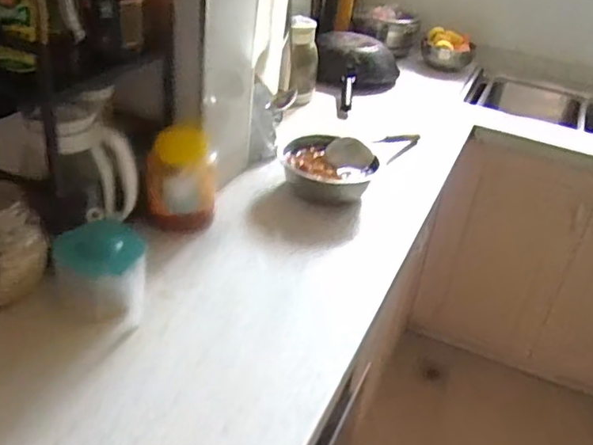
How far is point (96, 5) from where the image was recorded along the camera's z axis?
2.705ft

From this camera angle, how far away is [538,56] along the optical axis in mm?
2016

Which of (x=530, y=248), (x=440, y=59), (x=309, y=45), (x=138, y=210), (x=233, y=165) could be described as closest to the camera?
(x=138, y=210)

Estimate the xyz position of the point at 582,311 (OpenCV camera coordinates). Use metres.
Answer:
(0.813, 0.253, 1.716)

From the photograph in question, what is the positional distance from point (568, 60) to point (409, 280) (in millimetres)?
895

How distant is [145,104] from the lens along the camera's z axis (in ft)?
3.376

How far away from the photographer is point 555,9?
6.337 feet

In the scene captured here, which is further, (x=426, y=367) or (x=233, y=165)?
(x=426, y=367)

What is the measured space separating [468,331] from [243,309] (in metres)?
1.237

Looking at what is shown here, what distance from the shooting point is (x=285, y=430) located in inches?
27.54

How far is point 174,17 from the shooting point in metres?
0.947

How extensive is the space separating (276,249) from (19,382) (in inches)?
17.90

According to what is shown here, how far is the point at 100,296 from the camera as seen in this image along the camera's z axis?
841 mm

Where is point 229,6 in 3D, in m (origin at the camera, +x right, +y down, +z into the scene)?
(-0.124, -0.396, 1.095)

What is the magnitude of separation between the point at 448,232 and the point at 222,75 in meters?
0.963

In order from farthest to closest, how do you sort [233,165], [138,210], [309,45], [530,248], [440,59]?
1. [440,59]
2. [530,248]
3. [309,45]
4. [233,165]
5. [138,210]

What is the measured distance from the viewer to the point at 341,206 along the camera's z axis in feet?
3.705

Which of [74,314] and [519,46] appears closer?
[74,314]

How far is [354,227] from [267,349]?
376mm

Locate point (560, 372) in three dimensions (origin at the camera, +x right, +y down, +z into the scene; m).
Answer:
(0.794, 0.452, 1.819)

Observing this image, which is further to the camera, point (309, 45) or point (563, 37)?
point (563, 37)

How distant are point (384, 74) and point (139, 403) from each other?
1.251m

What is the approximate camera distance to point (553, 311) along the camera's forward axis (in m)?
1.776
